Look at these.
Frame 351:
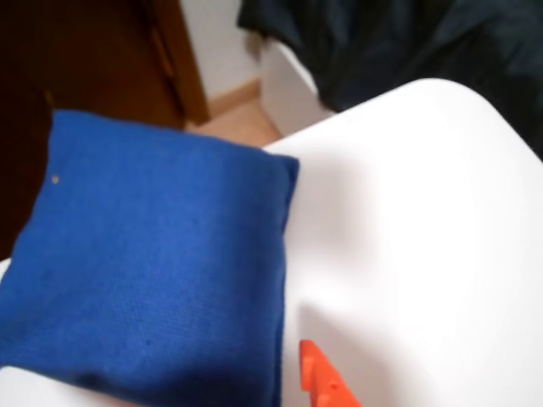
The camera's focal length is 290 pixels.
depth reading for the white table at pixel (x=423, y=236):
11.5 cm
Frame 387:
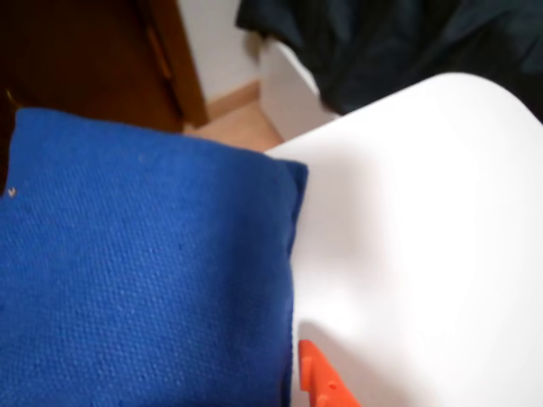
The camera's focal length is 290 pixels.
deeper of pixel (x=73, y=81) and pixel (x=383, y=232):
pixel (x=73, y=81)
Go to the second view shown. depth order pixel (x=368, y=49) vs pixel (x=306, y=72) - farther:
pixel (x=306, y=72)
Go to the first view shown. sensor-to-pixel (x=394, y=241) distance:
11.4 cm
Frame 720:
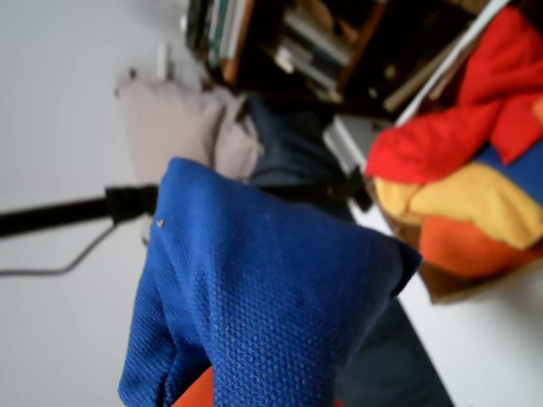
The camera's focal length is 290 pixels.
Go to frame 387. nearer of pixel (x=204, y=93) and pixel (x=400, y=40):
pixel (x=400, y=40)
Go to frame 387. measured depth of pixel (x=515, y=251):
9.9 cm
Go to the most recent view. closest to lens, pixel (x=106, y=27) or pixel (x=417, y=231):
pixel (x=417, y=231)
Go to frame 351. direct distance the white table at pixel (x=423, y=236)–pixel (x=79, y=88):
53.1 cm
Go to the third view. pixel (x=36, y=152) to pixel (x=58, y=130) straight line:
13.9 cm
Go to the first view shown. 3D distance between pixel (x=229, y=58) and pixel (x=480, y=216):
63.4 cm
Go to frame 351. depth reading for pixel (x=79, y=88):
45.7 cm
